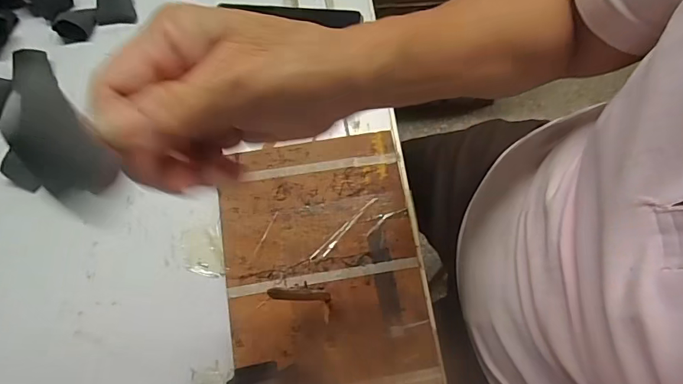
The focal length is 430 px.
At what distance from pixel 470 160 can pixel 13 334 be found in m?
0.503

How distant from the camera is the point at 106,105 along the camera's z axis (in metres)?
0.155

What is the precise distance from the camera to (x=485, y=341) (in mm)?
384

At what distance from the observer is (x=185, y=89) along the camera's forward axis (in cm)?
16.1

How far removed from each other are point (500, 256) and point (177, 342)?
11.84 inches

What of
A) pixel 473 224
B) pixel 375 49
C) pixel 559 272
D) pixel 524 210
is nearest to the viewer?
pixel 375 49

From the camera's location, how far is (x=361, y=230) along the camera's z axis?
1.337 ft

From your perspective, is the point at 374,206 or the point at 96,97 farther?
the point at 374,206

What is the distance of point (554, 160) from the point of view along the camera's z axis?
32.1 cm

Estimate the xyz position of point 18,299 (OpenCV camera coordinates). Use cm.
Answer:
(-30.6, 10.2, 41.8)

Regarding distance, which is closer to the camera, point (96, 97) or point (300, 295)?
point (96, 97)

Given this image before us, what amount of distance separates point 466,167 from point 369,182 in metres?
0.163

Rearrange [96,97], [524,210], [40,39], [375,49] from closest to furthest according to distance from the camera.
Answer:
[96,97], [375,49], [524,210], [40,39]

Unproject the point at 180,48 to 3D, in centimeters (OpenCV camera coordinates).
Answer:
(-6.1, -5.5, 16.9)

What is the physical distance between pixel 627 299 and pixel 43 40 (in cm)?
59.9

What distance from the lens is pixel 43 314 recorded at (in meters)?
0.413

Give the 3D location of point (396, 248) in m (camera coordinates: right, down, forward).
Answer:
(0.052, 0.053, 0.402)

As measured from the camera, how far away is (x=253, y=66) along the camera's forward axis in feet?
0.546

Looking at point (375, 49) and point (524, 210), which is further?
point (524, 210)

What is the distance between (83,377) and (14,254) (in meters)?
0.143

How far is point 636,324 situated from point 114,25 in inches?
21.86

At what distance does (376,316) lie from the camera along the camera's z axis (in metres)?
0.388

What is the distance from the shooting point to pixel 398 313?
0.387 m
